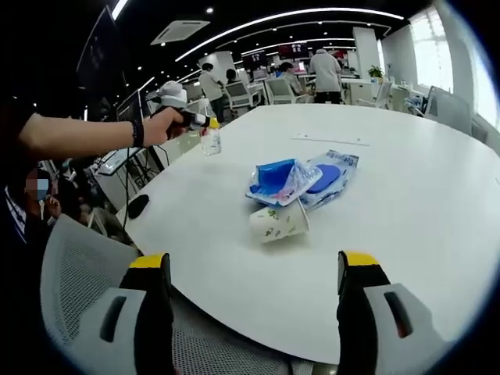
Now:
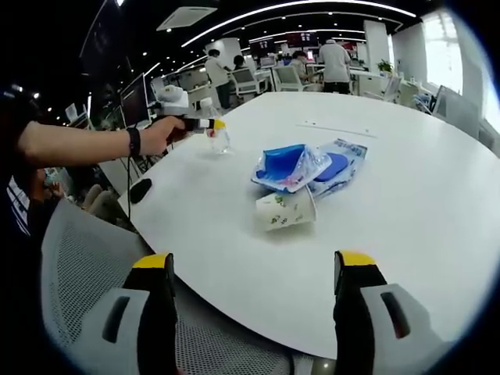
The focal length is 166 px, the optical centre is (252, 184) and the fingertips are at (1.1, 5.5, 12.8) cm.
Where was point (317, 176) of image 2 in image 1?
[308, 188]
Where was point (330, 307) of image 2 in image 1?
[332, 308]
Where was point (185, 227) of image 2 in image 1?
[183, 241]
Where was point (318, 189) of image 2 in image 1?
[311, 201]
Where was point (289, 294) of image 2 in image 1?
[286, 302]
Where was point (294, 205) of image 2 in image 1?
[286, 218]
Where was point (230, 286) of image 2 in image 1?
[228, 297]
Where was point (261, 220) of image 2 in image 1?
[255, 233]
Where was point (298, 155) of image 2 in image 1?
[289, 169]
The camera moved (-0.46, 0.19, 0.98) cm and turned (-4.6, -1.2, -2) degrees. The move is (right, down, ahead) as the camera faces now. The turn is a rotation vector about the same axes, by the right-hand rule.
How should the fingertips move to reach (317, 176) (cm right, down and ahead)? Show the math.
In image 1: (308, 188)
Lens distortion: small
With the camera's turn undone = (308, 188) rotated by (4.6, 1.2, 2) degrees = (312, 177)
Shift in x = 312 - 317 = -5 px, too small to triangulate
Depth ≈ 22.7 cm
Right of the camera ≈ 9.3 cm
Down from the camera ≈ -1.2 cm
Offset = (right, down, depth) - fingertips = (9.3, -1.2, 22.7) - (1.1, 5.5, 12.8) = (8.2, -6.7, 9.9) cm
Between the fingers? no
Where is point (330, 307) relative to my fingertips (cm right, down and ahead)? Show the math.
In image 1: (332, 308)
Lens distortion: too large to triangulate
Depth ≈ 14.9 cm
Right of the camera ≈ 9.8 cm
Down from the camera ≈ 15.5 cm
Offset = (right, down, depth) - fingertips = (9.8, 15.5, 14.9) - (1.1, 5.5, 12.8) = (8.7, 10.0, 2.1) cm
Between the fingers? no
